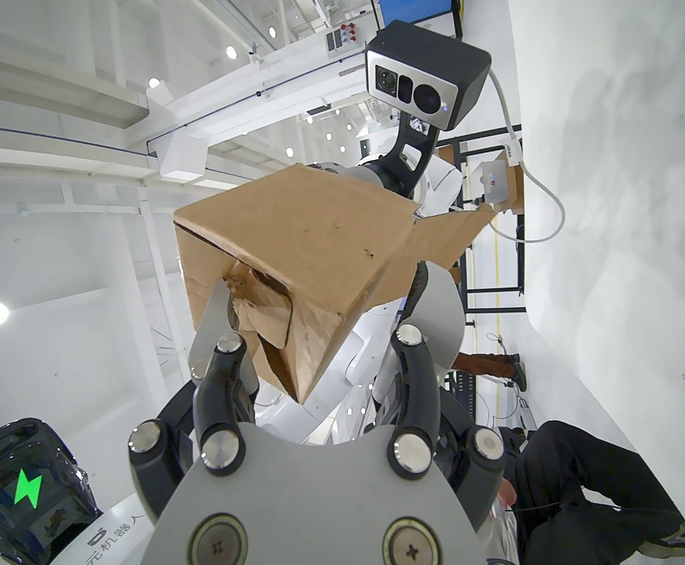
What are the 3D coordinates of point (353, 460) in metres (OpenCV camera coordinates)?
(0.006, 0.041, 0.057)

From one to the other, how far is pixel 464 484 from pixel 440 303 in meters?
0.055

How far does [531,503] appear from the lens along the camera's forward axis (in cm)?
69.2

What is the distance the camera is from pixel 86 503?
357mm

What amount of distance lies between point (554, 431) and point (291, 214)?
1.062 metres

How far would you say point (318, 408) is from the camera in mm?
415

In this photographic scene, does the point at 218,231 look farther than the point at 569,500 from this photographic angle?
No

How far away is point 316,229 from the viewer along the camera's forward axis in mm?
109

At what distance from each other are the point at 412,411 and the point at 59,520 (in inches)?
22.55

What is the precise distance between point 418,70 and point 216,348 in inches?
6.52

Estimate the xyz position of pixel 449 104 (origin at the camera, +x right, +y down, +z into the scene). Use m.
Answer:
(0.066, -0.094, 0.133)

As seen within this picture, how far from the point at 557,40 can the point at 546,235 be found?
22.6cm

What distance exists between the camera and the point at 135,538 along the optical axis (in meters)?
0.247

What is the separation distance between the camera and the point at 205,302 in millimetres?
128

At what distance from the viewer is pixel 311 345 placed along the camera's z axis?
107 mm

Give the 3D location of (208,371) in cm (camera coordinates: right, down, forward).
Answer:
(-3.7, 2.9, 8.1)

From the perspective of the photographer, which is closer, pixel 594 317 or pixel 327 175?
pixel 327 175

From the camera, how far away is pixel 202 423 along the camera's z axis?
6.5 centimetres

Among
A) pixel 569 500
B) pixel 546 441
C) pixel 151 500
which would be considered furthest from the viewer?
pixel 546 441

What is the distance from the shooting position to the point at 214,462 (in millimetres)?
55

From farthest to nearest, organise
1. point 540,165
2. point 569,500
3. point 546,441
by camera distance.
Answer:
point 546,441 → point 569,500 → point 540,165

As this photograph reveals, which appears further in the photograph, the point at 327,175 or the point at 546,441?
the point at 546,441

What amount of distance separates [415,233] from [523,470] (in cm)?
105.2
